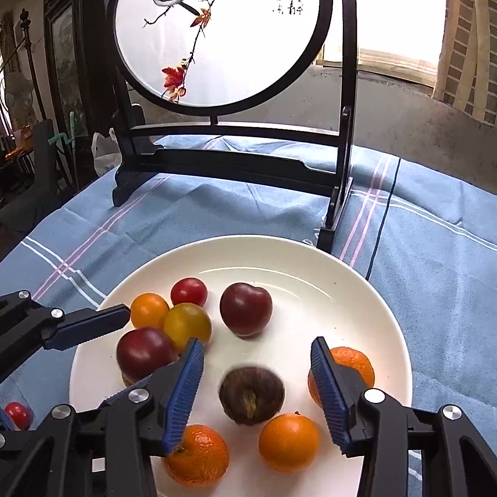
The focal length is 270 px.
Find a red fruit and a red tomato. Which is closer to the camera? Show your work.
Red fruit: pixel (245, 305), depth ≈ 20.2 cm
Red tomato: pixel (190, 289), depth ≈ 22.4 cm
Comparison: 20.2 < 22.4
Closer: red fruit
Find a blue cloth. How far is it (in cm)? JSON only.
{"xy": [479, 281], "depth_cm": 24.3}
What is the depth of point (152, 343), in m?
0.14
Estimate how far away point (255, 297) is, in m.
0.20
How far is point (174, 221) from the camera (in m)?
0.34
